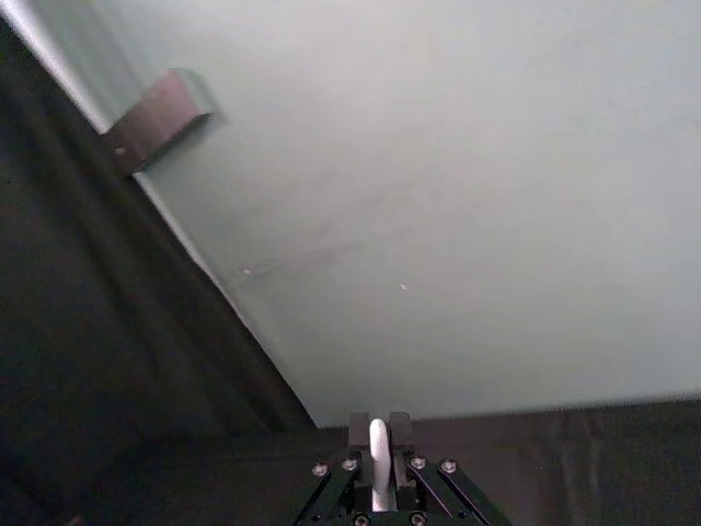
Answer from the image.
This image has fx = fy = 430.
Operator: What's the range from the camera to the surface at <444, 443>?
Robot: 0.453 m
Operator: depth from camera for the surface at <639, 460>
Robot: 0.338 m
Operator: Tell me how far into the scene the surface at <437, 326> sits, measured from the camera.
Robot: 0.799 m
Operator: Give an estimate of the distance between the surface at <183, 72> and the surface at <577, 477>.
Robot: 0.788 m
